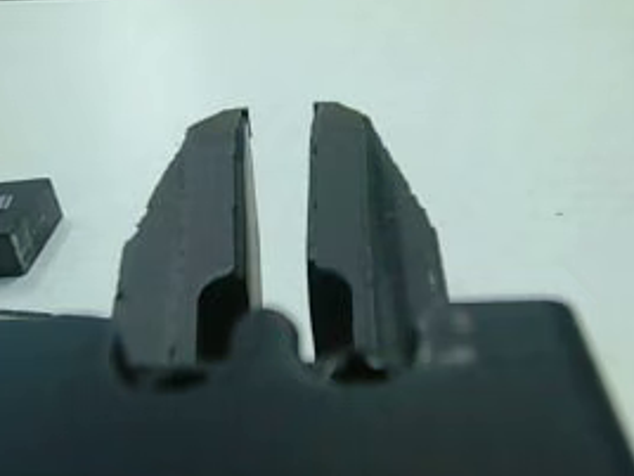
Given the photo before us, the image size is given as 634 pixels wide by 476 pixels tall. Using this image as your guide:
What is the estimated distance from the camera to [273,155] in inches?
16.51

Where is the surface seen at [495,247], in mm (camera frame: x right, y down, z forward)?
(80, 4, 323)

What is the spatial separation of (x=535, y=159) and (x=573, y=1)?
0.870 ft

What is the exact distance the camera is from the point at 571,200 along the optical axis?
34.4 centimetres

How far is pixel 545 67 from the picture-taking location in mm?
472

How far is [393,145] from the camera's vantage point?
410 millimetres

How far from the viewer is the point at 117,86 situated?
0.547m

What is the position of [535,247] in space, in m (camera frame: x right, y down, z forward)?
(0.097, 0.004, 0.319)

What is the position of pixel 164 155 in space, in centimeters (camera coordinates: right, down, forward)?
(-9.7, -5.2, 43.7)

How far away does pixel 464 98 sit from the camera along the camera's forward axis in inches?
17.62

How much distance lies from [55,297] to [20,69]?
35.8 cm

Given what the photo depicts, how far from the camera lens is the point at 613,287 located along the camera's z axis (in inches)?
11.51

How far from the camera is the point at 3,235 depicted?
13.26 inches

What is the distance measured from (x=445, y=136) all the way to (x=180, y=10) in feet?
1.317

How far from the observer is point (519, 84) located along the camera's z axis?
0.455m
